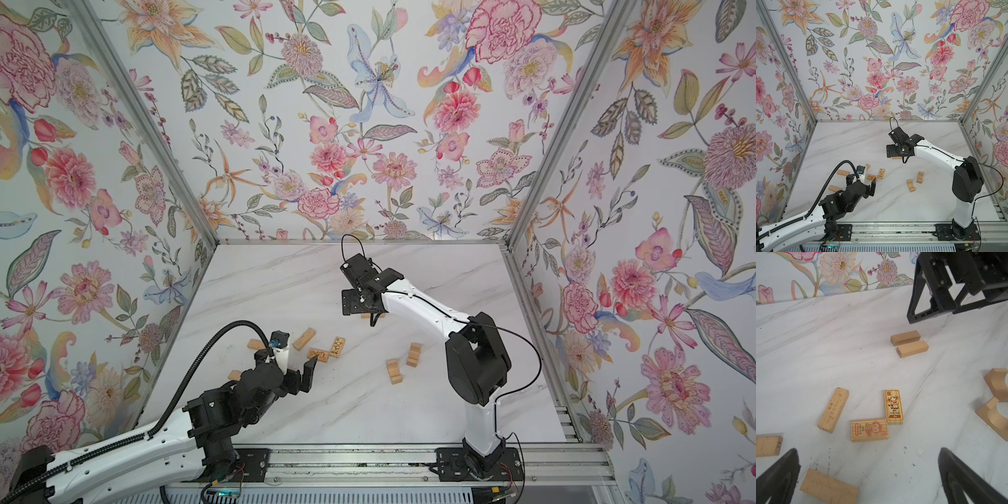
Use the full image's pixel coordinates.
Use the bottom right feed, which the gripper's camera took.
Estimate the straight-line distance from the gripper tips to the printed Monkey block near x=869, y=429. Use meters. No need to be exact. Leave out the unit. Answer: 0.14
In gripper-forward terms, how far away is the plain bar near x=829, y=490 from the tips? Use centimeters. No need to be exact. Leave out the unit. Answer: 4
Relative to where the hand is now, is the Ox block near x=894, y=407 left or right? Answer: right
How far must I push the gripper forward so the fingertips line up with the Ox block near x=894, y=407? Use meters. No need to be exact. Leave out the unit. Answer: 0.14
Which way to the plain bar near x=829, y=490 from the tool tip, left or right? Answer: left
